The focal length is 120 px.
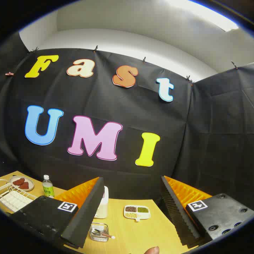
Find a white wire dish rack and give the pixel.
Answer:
(11, 197)

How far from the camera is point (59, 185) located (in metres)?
0.65

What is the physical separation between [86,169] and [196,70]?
6.319ft

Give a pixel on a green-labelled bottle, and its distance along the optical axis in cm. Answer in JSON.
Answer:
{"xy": [48, 187], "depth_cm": 40.9}

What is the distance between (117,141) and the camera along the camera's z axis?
0.81 metres

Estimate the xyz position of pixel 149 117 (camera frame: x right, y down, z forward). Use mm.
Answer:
(173, -89, 898)

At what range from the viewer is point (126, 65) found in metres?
0.94

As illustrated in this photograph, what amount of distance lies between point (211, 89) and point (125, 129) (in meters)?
0.89

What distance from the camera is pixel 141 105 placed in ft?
2.96

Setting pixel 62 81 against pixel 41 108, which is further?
pixel 62 81

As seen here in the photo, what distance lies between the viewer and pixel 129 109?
87.1 cm

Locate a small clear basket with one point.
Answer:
(99, 232)

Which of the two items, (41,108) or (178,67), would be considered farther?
(178,67)

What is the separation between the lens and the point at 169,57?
1.19 m

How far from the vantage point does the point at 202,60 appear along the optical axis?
1420mm

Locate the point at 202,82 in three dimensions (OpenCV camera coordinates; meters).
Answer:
(0.763, -0.540, 0.930)

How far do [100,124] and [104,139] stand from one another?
0.12m

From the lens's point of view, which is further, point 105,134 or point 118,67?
point 118,67

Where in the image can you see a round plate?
(21, 183)

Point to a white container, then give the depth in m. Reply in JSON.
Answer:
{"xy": [103, 206], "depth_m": 0.385}

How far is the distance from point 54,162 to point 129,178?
0.57 m

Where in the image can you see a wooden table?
(138,236)

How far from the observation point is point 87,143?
75.3cm
